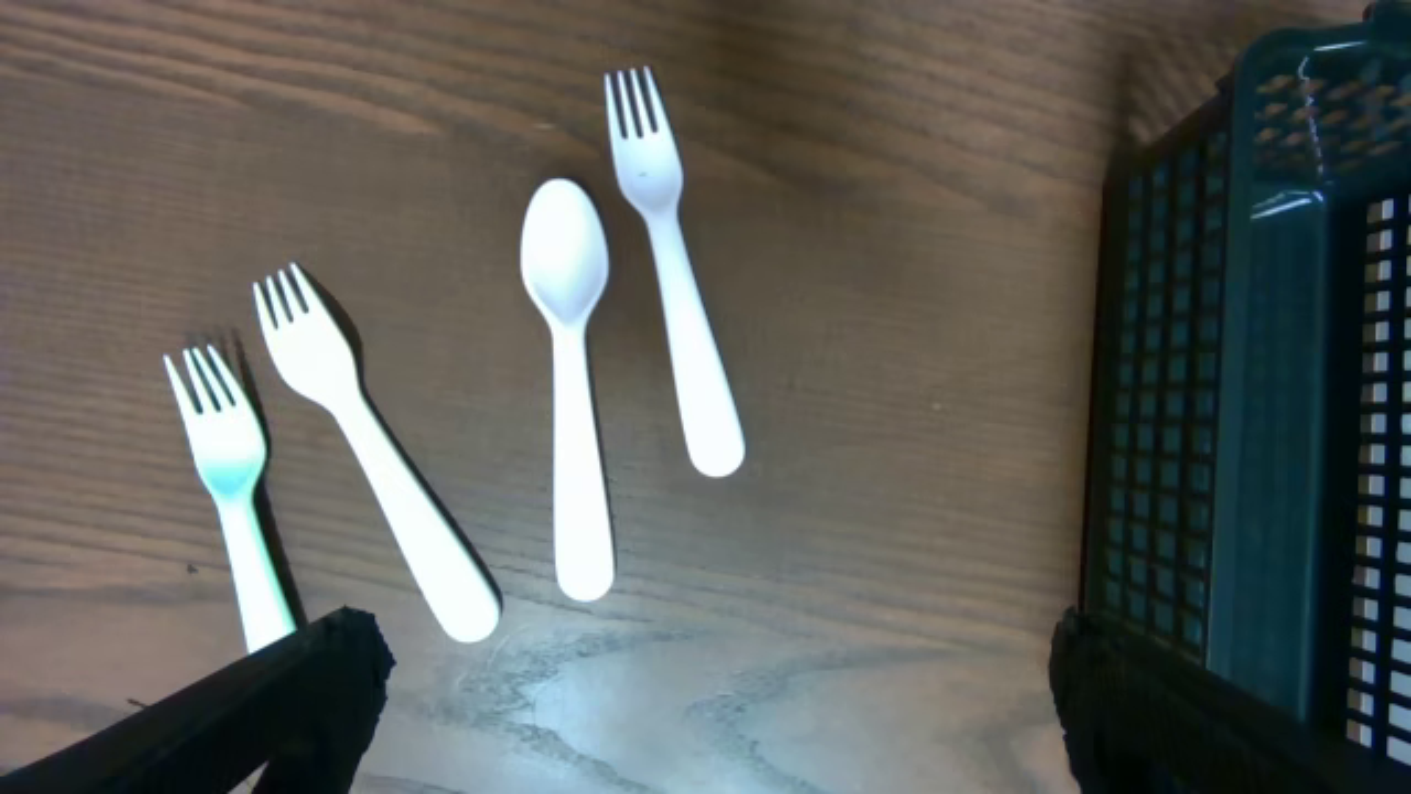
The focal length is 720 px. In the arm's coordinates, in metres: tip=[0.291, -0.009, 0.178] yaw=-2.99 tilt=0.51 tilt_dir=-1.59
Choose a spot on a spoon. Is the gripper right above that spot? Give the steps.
Spoon: pixel (561, 243)
Where the gripper would land: (661, 506)
Gap right in the picture ~ -0.040 m
Gap up in the picture ~ 0.100 m
Picture right, in the arm's axes = (cos(yaw), sin(yaw)) = (cos(-2.99), sin(-2.99)) = (-0.989, -0.151)
Picture up, in the arm's axes = (-sin(yaw), cos(yaw)) = (0.151, -0.989)
Move = gap right * picture right + gap up * picture up = -0.040 * (-0.989, -0.151) + 0.100 * (0.151, -0.989) = (0.055, -0.093) m
Target = tip + move = (0.291, -0.009) + (0.055, -0.093) = (0.346, -0.102) m
Distance to move = sqrt(0.055**2 + (-0.093)**2) = 0.108 m
Lined up (within 0.02 m)? 0.108 >= 0.02, so no
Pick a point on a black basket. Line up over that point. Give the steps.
Black basket: pixel (1275, 404)
Where the gripper would land: (661, 506)
Gap right in the picture ~ 0.258 m
Gap up in the picture ~ 0.044 m
Picture right, in the arm's axes = (cos(yaw), sin(yaw)) = (cos(-2.99), sin(-2.99)) = (-0.989, -0.151)
Picture up, in the arm's axes = (-sin(yaw), cos(yaw)) = (0.151, -0.989)
Move = gap right * picture right + gap up * picture up = 0.258 * (-0.989, -0.151) + 0.044 * (0.151, -0.989) = (-0.249, -0.082) m
Target = tip + move = (0.291, -0.009) + (-0.249, -0.082) = (0.042, -0.091) m
Distance to move = sqrt((-0.249)**2 + (-0.082)**2) = 0.262 m
Lined up before the move (within 0.02 m)? 0.262 >= 0.02, so no
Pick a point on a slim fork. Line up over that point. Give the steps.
Slim fork: pixel (640, 131)
Where the gripper would land: (661, 506)
Gap right in the picture ~ -0.011 m
Gap up in the picture ~ 0.147 m
Picture right, in the arm's axes = (cos(yaw), sin(yaw)) = (cos(-2.99), sin(-2.99)) = (-0.989, -0.151)
Picture up, in the arm's axes = (-sin(yaw), cos(yaw)) = (0.151, -0.989)
Move = gap right * picture right + gap up * picture up = -0.011 * (-0.989, -0.151) + 0.147 * (0.151, -0.989) = (0.033, -0.144) m
Target = tip + move = (0.291, -0.009) + (0.033, -0.144) = (0.324, -0.153) m
Distance to move = sqrt(0.033**2 + (-0.144)**2) = 0.148 m
Lined up before the move (within 0.02 m)? 0.148 >= 0.02, so no
